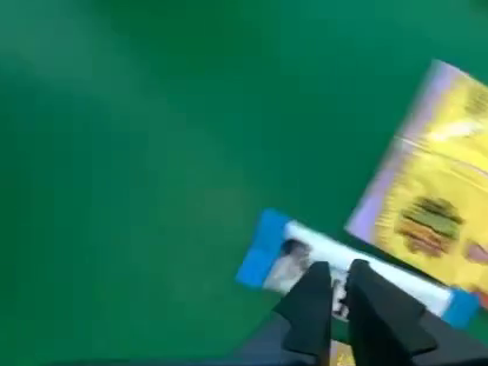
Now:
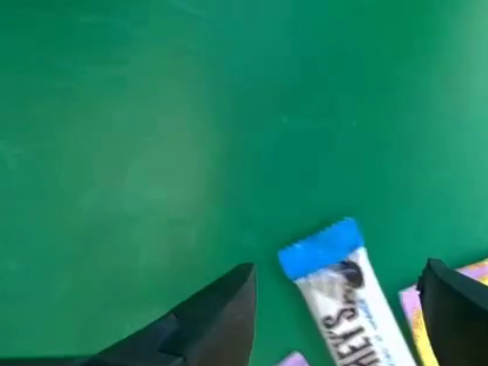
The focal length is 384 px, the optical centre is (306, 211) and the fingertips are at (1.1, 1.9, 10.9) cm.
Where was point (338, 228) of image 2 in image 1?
[265, 223]
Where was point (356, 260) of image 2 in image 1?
[292, 236]
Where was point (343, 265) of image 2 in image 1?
[286, 247]
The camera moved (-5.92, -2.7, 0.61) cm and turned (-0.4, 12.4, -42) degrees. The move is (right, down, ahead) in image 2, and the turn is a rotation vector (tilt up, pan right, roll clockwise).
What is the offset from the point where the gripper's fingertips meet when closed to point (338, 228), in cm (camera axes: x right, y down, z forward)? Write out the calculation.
In image 1: (265, 223)
Lens distortion: small
Corrected for the turn = (265, 223) rotated by (0.4, -12.4, 42) degrees = (189, 159)
Disparity in x = 189 - 338 = -149 px
Pixels from centre = 189 - 306 = -117 px
Depth = (focal length × move right - pixels from centre × move ahead) / disparity = (384 × (-5.92) - (-117) × 0.61) / (-149) = (-2273.28 - (-71.37)) / (-149) = -2201.91 / (-149) = 14.8 cm
Right of the camera = (x - centre x) × depth / focal length = (338 - 306) × 14.8 / 384 = 1.2 cm
Down from the camera = (y - centre y) × depth / focal length = (228 - 211) × 14.8 / 384 = 0.7 cm
Offset = (right, down, depth) - fingertips = (1.2, 0.7, 14.8) - (1.1, 1.9, 10.9) = (0.1, -1.2, 3.9) cm
Would the fingertips close on that exact spot? no
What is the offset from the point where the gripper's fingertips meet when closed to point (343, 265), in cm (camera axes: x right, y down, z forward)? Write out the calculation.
In image 1: (286, 247)
Lens distortion: small
Corrected for the turn = (286, 247) rotated by (0.4, -12.4, 42) degrees = (189, 192)
Disparity in x = 189 - 343 = -154 px
Pixels from centre = 189 - 306 = -117 px
Depth = (focal length × move right - pixels from centre × move ahead) / disparity = (384 × (-5.92) - (-117) × 0.61) / (-154) = (-2273.28 - (-71.37)) / (-154) = -2201.91 / (-154) = 14.3 cm
Right of the camera = (x - centre x) × depth / focal length = (343 - 306) × 14.3 / 384 = 1.4 cm
Down from the camera = (y - centre y) × depth / focal length = (265 - 211) × 14.3 / 384 = 2.0 cm
Offset = (right, down, depth) - fingertips = (1.4, 2.0, 14.3) - (1.1, 1.9, 10.9) = (0.3, 0.1, 3.4) cm
Would the fingertips close on that exact spot? no
